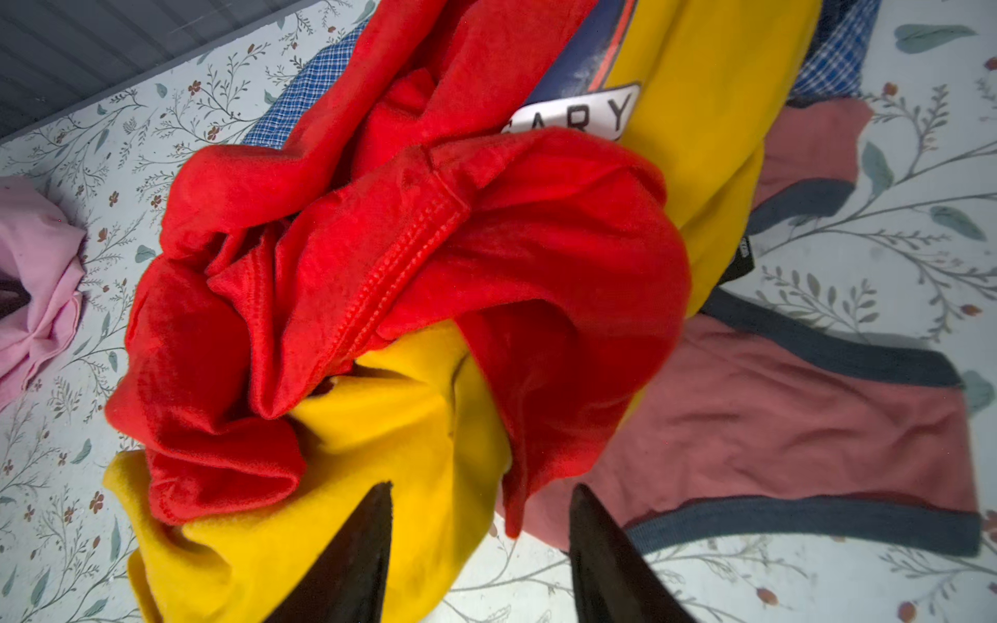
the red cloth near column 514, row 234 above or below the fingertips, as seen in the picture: Above
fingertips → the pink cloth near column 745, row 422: 15 cm
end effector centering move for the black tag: Right by 14 cm, up by 2 cm
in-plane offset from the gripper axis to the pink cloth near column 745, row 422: Right by 13 cm, down by 4 cm
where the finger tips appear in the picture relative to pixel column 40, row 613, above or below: Above
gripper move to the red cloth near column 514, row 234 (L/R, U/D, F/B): Right by 1 cm, up by 5 cm, forward by 6 cm
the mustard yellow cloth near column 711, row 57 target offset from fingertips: Right by 8 cm, up by 10 cm, forward by 8 cm
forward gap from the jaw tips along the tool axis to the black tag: 11 cm
